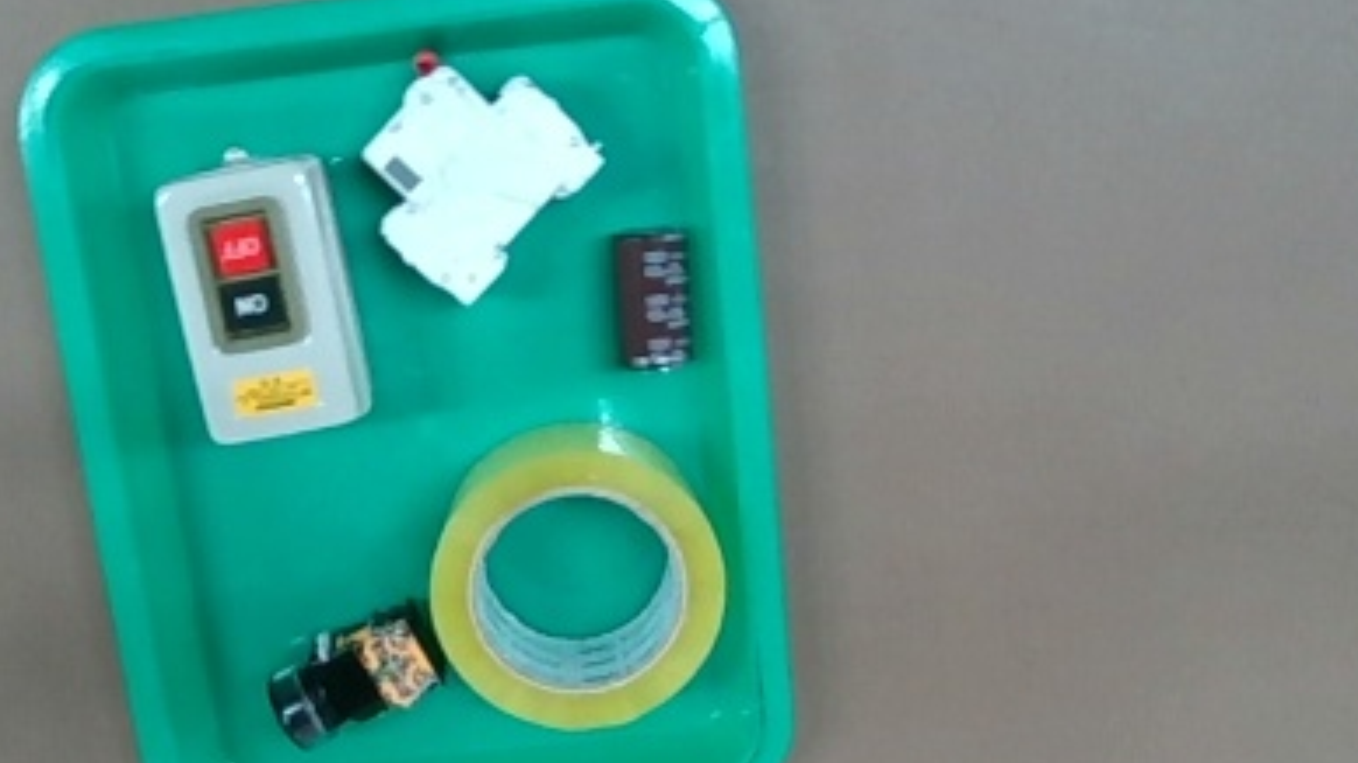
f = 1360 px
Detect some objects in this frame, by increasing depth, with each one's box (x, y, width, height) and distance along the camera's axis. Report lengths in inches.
white circuit breaker: [364, 66, 238, 238], 19.3 in
black cylindrical capacitor: [612, 228, 81, 143], 19.8 in
yellow tape roll: [430, 424, 298, 308], 20.5 in

